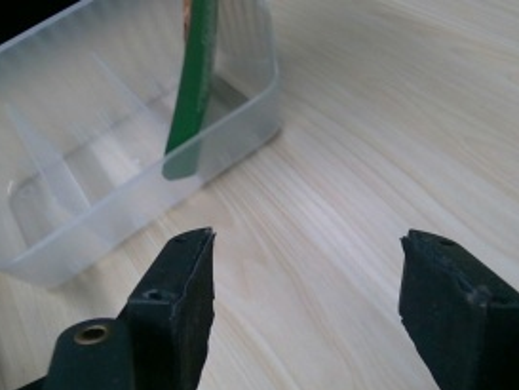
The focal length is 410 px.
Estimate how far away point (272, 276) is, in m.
0.257
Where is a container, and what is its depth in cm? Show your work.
Pixel: (25, 141)
Edges: (36, 27), (146, 223)
Span in pixels = sqrt((146 - 36)^2 + (223 - 27)^2) = 225 px
Physical span: about 16.3 cm
Distance from the camera = focal length * physical span / span in pixels = 410 * 16.3 / 225 = 29.7 cm
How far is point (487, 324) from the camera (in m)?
0.068
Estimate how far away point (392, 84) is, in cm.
32.6
